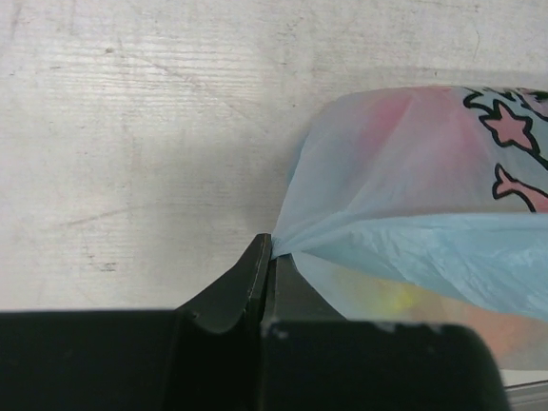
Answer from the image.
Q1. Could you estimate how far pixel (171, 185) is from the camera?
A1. 0.238 metres

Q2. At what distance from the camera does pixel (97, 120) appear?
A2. 0.221 metres

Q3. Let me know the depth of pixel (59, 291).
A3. 0.237 metres

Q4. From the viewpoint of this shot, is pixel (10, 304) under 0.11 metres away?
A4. No

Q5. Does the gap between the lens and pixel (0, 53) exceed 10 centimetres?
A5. Yes

